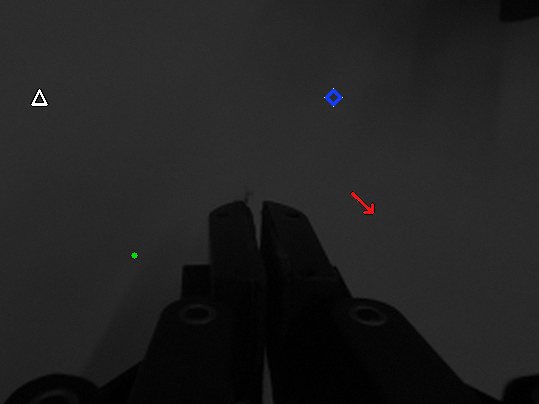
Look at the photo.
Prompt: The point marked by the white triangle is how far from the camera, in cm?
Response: The range from the camera to the point marked by the white triangle is 16.6 cm.

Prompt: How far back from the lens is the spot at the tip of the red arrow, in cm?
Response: The spot at the tip of the red arrow has a depth from the camera of 16.7 cm.

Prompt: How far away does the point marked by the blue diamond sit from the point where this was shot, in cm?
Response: The distance between the lens and the point marked by the blue diamond is 19.6 cm.

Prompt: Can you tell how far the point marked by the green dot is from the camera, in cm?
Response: The point marked by the green dot appears at a camera distance of 14.0 cm.

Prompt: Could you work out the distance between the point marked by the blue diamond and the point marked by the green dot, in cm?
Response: Taking depth into account, the point marked by the blue diamond and the point marked by the green dot are 10.7 cm apart.

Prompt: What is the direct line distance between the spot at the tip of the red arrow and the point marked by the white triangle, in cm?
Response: Straight-line distance, the spot at the tip of the red arrow to the point marked by the white triangle: 13.1 cm.

